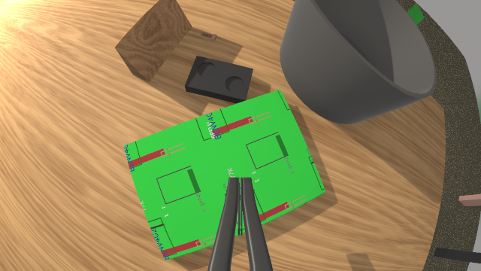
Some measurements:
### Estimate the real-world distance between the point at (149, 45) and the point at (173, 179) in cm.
around 16.4 centimetres

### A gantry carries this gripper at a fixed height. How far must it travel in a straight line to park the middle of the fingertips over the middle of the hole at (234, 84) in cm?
around 11.1 centimetres

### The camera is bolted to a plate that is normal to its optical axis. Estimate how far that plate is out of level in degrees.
around 15 degrees

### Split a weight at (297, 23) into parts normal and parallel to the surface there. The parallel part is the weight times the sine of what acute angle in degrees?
around 86 degrees

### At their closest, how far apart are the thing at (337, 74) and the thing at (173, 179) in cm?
around 2.2 centimetres

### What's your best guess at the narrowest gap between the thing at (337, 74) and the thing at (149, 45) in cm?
around 13.4 centimetres

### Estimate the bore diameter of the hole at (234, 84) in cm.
around 2.3 centimetres

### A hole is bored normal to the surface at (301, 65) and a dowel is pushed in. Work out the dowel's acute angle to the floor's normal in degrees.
around 85 degrees

